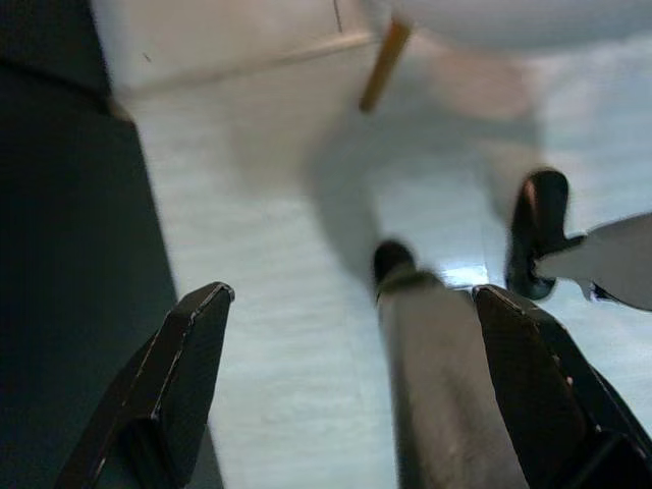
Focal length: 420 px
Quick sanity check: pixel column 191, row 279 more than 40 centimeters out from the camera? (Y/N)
Y.
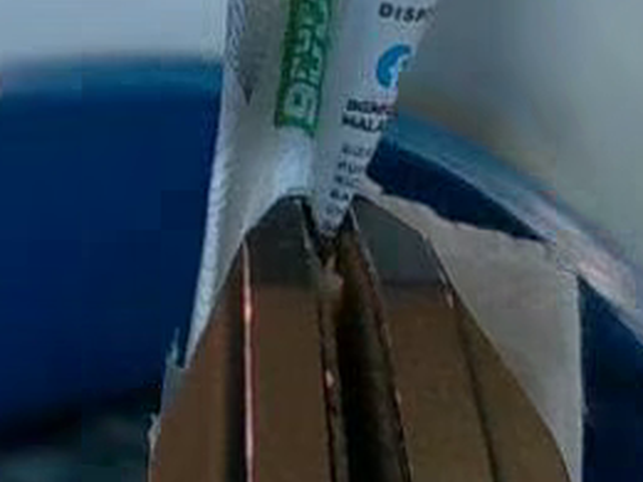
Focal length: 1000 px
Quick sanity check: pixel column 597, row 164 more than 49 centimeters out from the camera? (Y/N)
N.
